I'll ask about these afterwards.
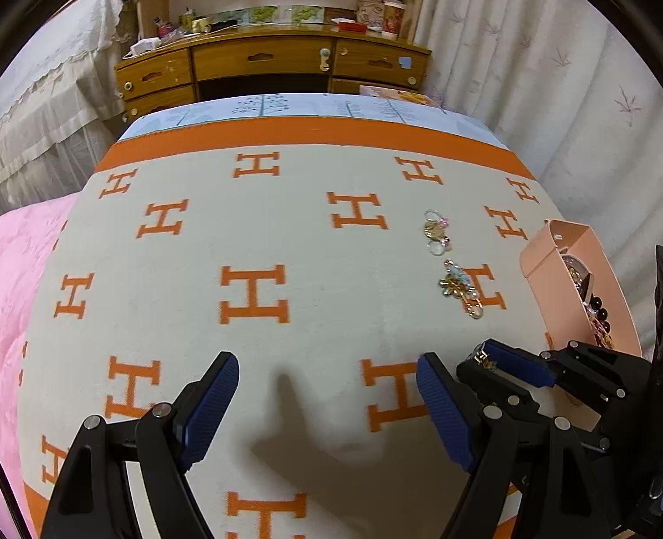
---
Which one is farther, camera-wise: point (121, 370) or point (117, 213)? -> Point (117, 213).
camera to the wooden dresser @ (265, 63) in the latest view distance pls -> 71.4cm.
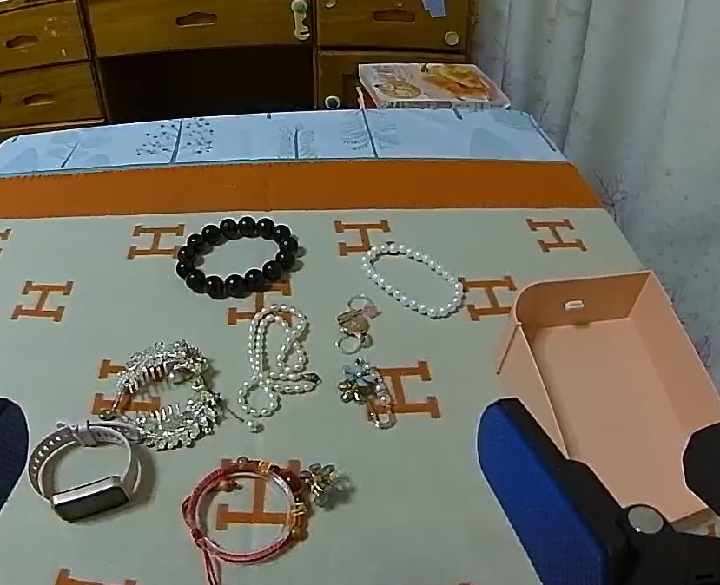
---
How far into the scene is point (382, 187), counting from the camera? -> 49.3cm.
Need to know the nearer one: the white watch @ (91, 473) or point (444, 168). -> The white watch @ (91, 473).
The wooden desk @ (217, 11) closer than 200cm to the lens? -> Yep.
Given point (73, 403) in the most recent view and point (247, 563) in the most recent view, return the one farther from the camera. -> Point (73, 403) in the most recent view.
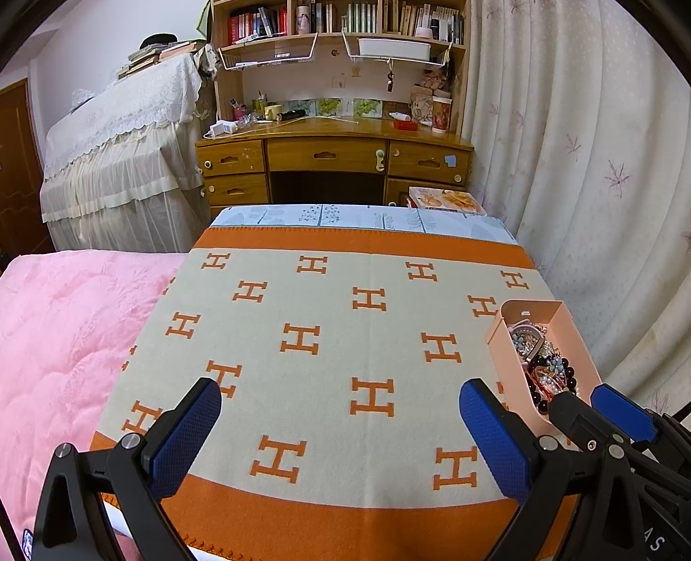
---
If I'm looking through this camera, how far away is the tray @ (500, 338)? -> 30.4cm.
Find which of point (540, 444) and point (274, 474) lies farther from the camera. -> Point (274, 474).
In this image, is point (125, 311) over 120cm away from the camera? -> Nope.
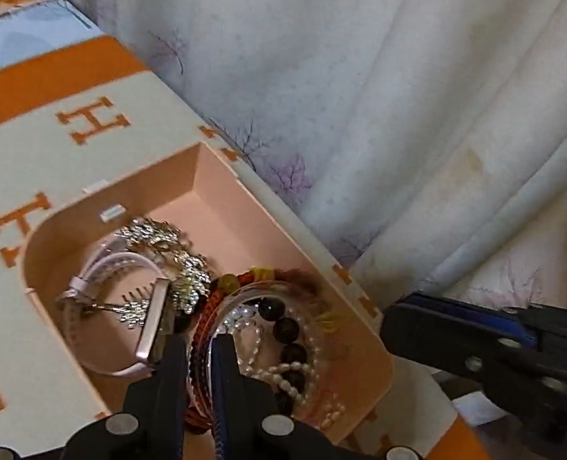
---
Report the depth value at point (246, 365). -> 20.9cm.
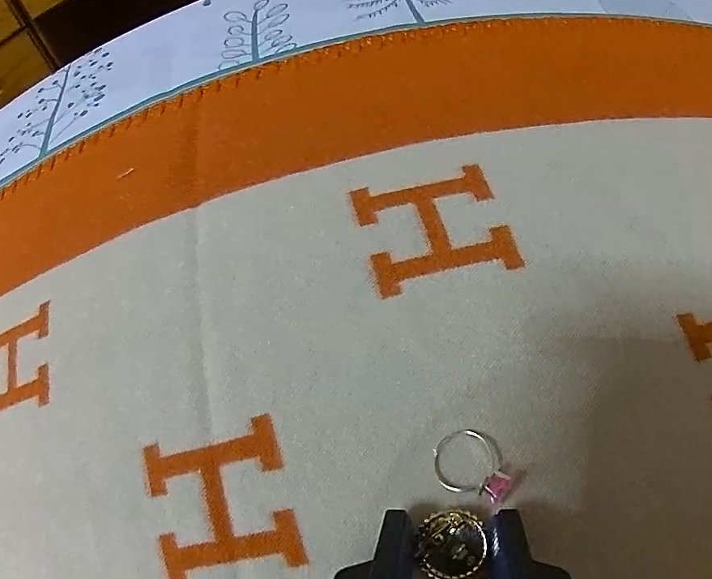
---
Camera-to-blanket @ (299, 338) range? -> 15.0cm.
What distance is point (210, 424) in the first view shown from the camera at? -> 7.5cm.
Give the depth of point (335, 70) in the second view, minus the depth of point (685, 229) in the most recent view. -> 94.0cm.
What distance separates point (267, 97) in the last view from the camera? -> 20.7cm.
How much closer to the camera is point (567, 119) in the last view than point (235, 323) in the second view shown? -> 19.0cm.
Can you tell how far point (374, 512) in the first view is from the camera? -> 10.4cm.
